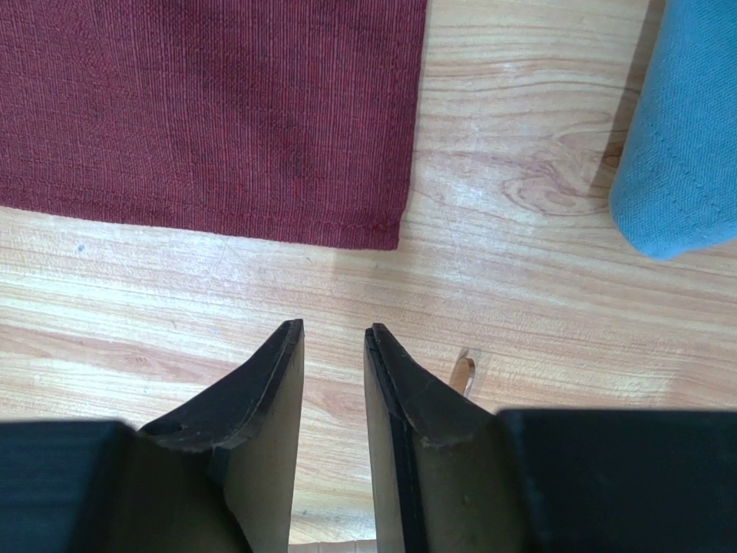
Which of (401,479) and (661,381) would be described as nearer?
(401,479)

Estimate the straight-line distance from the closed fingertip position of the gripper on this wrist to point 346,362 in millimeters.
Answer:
46

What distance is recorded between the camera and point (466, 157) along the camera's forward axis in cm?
16.0

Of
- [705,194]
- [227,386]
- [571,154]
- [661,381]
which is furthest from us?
[661,381]

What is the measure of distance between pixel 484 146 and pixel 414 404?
101mm

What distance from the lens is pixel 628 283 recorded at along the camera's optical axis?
17.6 cm

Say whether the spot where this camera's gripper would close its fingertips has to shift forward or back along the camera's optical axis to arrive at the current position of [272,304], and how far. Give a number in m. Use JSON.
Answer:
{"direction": "forward", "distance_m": 0.034}

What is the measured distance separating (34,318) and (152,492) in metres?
0.189

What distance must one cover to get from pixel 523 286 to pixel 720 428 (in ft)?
0.476

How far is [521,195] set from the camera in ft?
0.539

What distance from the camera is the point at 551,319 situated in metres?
0.182

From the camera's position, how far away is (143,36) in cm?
14.6

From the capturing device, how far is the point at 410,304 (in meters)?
0.181

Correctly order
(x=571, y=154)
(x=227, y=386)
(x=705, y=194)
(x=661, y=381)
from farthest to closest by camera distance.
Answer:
(x=661, y=381) > (x=571, y=154) > (x=705, y=194) > (x=227, y=386)

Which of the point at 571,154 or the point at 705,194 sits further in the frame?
the point at 571,154

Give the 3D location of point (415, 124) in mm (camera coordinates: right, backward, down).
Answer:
(14, -156, -47)

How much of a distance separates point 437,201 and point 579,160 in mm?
45

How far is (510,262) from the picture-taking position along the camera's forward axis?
0.569 ft

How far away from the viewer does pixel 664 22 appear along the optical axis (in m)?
0.137

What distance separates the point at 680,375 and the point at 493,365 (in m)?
0.068

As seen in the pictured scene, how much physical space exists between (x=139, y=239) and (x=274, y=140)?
0.063m

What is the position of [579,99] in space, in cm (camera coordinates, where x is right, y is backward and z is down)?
(6.3, -15.2, -5.3)

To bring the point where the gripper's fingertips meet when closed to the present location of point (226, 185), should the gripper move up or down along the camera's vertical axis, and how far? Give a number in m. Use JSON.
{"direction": "up", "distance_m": 0.048}

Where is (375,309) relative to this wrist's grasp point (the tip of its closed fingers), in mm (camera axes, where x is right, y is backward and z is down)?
(14, -33, -4)

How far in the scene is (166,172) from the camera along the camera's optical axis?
0.538 feet

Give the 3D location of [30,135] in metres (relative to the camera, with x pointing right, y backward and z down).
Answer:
(-0.116, -0.160, -0.048)

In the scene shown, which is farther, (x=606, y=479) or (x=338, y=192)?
(x=338, y=192)
